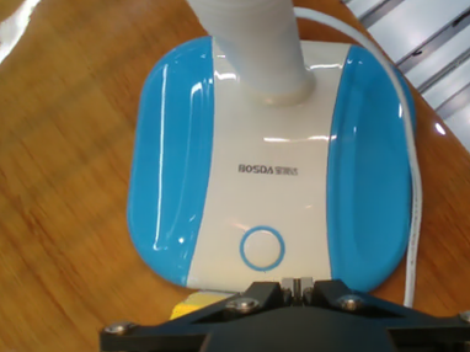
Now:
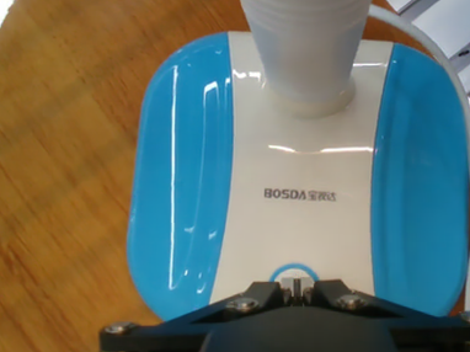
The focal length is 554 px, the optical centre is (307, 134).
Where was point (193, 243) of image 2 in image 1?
[180, 211]
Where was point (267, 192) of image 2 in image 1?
[241, 167]
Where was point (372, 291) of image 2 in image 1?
[326, 251]
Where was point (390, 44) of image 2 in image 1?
[347, 46]
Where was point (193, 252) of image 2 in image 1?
[179, 219]
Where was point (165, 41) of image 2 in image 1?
[161, 42]
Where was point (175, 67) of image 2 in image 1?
[166, 64]
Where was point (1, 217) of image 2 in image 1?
[25, 189]
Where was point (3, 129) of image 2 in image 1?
[26, 116]
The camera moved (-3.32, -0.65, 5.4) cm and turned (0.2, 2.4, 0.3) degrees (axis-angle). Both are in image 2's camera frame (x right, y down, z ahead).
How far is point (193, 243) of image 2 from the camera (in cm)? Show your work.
In image 1: (180, 211)
Lens distortion: small
Without the rotation = (180, 211) rotated by (-0.2, -2.4, -0.3) degrees = (156, 215)
Disparity in x = 156 - 193 = -37 px
Pixels from centre = 156 - 307 = -151 px
Depth = (focal length * move right - pixels from centre * move ahead) / disparity = (554 * (-3.32) - (-151) * 5.4) / (-37) = (-1839.28 - (-815.4)) / (-37) = -1023.88 / (-37) = 27.7 cm
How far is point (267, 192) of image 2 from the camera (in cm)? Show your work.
In image 1: (241, 167)
Lens distortion: small
Without the rotation = (241, 167) rotated by (-0.2, -2.4, -0.3) degrees = (217, 170)
Disparity in x = 217 - 267 = -50 px
Pixels from centre = 217 - 307 = -90 px
Depth = (focal length * move right - pixels from centre * move ahead) / disparity = (554 * (-3.32) - (-90) * 5.4) / (-50) = (-1839.28 - (-486)) / (-50) = -1353.28 / (-50) = 27.1 cm
